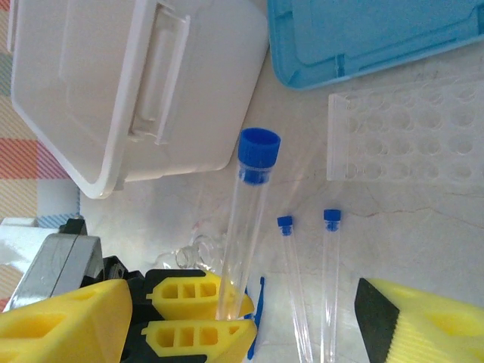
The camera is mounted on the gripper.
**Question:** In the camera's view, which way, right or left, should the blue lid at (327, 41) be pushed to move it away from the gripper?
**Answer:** right

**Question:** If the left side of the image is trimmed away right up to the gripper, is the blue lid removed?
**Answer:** no

